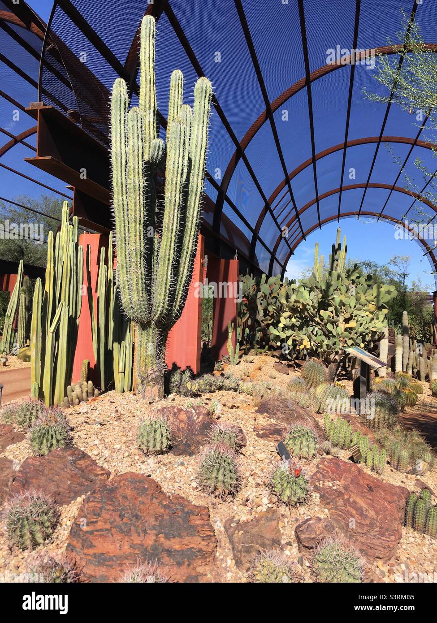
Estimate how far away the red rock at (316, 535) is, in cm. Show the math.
Edges: (299, 549), (334, 526)
True size ≈ 32.9 cm
Size in pixels = √((334 − 299)² + (549 − 526)²) = 42 px
Focal length ≈ 370 px
Depth = focal length × true size ÷ size in pixels = 370 × 32.9 ÷ 42 = 289.8 cm
